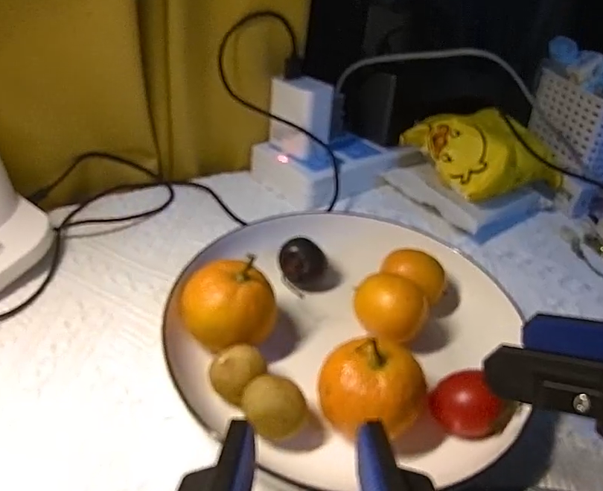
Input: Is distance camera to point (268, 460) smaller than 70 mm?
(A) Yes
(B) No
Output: (B)
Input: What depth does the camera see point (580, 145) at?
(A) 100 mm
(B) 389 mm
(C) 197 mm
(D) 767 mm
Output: (B)
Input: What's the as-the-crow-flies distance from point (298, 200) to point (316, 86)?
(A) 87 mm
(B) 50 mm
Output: (A)
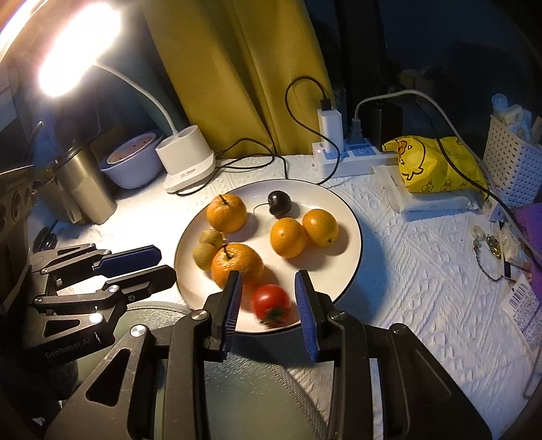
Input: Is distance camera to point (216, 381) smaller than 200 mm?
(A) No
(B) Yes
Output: (B)
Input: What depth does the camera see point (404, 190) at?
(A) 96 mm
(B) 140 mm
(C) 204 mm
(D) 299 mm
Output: (C)
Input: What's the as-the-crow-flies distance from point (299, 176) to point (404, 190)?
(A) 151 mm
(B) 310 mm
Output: (A)
